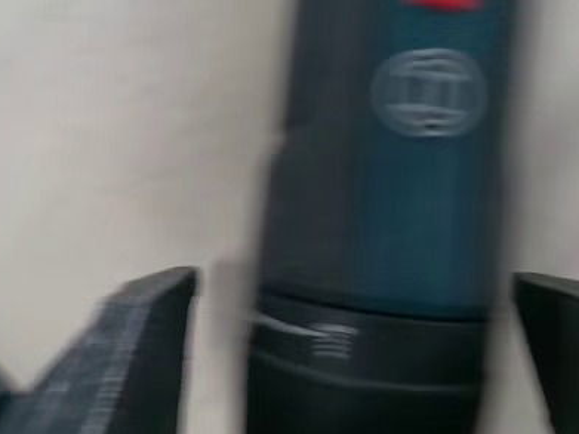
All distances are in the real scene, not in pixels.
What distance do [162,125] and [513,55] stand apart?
0.210ft

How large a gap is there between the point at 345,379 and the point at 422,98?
38mm

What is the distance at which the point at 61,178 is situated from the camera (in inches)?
4.54

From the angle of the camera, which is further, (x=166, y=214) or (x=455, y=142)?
(x=166, y=214)

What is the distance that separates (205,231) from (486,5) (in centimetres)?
6.2

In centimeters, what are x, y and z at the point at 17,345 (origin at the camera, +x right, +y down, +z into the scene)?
(-5.3, 2.5, 11.7)

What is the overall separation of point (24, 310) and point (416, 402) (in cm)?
8.1

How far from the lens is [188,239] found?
4.33 inches

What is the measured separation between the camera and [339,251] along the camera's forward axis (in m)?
0.078

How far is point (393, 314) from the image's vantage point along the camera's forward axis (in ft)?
0.248

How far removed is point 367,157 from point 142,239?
5.3 cm

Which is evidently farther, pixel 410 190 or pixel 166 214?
pixel 166 214

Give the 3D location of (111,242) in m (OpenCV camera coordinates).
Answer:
(-0.034, 0.005, 0.113)

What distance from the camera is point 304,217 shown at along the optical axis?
3.18 inches

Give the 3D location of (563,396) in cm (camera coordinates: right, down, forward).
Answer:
(3.9, 2.5, 8.0)

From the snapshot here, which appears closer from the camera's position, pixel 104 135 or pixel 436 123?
pixel 436 123

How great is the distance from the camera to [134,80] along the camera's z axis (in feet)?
0.370

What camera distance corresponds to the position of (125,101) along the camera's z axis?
11.3cm

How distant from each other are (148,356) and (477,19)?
0.200 ft

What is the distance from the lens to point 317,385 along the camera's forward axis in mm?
76

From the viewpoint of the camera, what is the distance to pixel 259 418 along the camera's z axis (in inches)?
3.20
